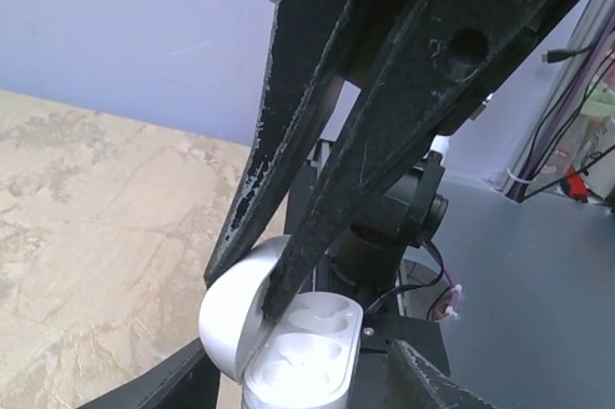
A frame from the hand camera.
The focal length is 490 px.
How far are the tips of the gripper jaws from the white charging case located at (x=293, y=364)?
roughly 32 millimetres
